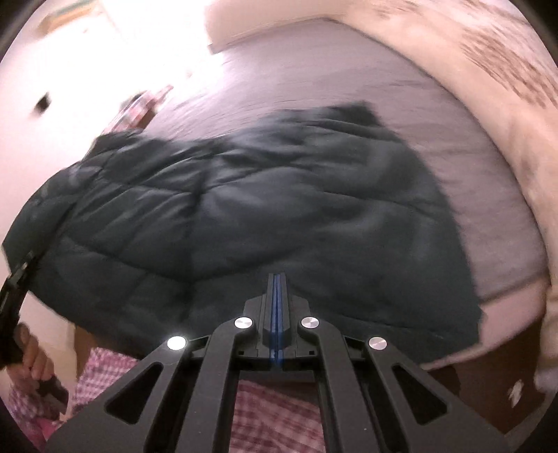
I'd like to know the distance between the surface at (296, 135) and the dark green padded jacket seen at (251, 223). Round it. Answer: Best guess: 14 cm.
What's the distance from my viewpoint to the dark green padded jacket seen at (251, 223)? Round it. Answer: About 21 cm.
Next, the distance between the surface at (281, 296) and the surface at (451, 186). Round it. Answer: The distance is about 25 cm.
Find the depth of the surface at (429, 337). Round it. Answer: It's about 13 cm away.
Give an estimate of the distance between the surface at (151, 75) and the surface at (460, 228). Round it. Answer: Best guess: 318 cm.
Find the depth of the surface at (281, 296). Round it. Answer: Its depth is about 10 cm.
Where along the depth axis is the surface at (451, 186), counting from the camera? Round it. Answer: The surface at (451, 186) sits about 20 cm away.
